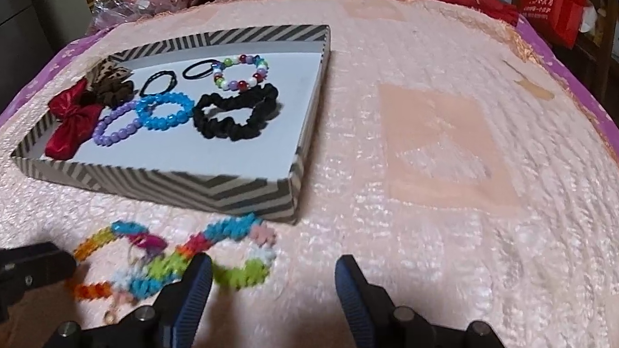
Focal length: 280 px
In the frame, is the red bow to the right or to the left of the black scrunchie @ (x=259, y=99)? Left
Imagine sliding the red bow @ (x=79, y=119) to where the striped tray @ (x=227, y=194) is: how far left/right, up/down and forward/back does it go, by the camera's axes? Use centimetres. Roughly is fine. 19 cm right; 8 cm down; 11 cm back
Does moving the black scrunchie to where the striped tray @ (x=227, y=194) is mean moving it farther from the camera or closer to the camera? Closer
